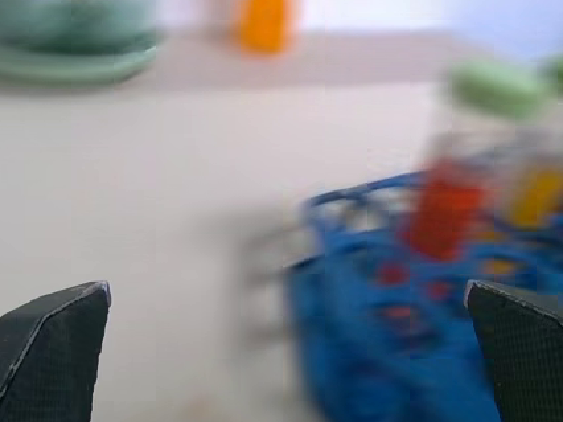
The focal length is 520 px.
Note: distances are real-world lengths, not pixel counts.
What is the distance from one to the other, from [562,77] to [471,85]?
0.073 metres

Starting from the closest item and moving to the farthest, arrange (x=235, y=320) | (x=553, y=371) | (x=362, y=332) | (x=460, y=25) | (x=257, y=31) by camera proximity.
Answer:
(x=553, y=371) < (x=362, y=332) < (x=235, y=320) < (x=257, y=31) < (x=460, y=25)

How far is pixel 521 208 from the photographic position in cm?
26.6

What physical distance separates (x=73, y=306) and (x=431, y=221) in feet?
0.556

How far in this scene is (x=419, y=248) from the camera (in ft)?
0.745

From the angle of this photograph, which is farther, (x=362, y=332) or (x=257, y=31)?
(x=257, y=31)

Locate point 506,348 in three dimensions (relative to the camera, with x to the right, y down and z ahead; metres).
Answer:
(0.038, 0.023, 0.090)

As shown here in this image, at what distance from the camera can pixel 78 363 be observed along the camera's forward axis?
80 mm

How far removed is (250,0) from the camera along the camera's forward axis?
592 mm

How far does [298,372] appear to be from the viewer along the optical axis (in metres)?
0.212

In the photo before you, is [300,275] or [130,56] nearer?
[300,275]

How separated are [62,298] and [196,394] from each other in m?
0.121

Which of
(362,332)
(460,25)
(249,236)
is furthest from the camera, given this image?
(460,25)

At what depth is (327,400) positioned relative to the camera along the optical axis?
0.199 meters

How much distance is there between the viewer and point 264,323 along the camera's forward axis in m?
0.231

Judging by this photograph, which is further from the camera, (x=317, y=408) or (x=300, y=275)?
(x=300, y=275)

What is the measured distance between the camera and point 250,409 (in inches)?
7.51

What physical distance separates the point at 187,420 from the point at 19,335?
125 millimetres

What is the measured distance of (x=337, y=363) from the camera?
0.208 m

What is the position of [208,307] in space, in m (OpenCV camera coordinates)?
(-0.033, 0.044, 0.232)

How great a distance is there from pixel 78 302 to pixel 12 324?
0.043 ft

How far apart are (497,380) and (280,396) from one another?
0.121 m

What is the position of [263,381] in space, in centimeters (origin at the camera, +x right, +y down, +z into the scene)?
(-0.7, 6.8, 20.3)
